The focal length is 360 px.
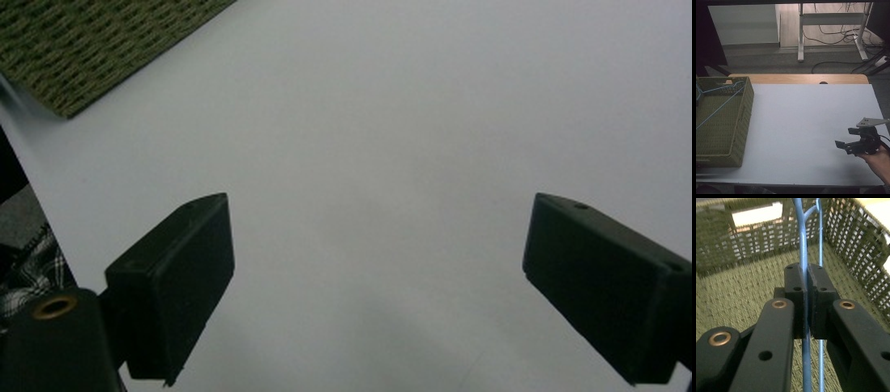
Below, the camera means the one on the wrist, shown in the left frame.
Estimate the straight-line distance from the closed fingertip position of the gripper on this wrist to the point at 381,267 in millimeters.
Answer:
102

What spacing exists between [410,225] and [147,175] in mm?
216

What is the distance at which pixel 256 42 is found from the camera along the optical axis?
35.6cm

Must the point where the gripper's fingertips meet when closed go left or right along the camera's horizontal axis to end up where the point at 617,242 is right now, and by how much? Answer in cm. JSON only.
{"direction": "right", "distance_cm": 4.6}

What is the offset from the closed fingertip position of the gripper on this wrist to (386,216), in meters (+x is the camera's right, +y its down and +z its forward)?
(0.017, 0.007, 0.111)

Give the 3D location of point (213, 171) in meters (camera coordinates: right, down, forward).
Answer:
(-0.103, -0.019, 0.276)

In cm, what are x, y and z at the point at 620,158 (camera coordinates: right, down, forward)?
(16.4, -2.2, 20.9)

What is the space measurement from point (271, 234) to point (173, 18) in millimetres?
285

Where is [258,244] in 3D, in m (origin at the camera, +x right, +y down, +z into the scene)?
(-0.057, 0.032, 0.232)

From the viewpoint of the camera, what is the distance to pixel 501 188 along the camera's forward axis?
0.709 ft

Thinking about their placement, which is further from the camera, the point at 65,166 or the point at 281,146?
the point at 65,166

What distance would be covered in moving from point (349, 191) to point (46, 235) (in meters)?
0.35

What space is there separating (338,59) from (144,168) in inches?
7.47

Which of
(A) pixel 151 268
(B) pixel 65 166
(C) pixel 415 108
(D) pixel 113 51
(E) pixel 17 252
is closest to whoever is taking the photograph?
(A) pixel 151 268

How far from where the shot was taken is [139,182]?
28.6 cm

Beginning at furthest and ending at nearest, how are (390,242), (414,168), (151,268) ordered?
(414,168), (390,242), (151,268)

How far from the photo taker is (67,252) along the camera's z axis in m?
0.26

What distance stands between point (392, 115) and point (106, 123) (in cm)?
27.3

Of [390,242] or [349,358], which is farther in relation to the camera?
[390,242]

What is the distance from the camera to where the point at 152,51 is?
1.219 ft

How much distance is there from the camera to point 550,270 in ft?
0.29

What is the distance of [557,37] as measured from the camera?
0.890 feet

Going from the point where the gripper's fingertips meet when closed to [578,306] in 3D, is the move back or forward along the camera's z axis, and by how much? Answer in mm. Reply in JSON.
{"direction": "back", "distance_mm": 32}

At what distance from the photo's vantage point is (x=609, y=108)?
0.23 metres

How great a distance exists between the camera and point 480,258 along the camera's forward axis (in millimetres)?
197

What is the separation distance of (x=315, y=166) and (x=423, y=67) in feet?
0.40

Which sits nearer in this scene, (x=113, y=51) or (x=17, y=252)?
(x=113, y=51)
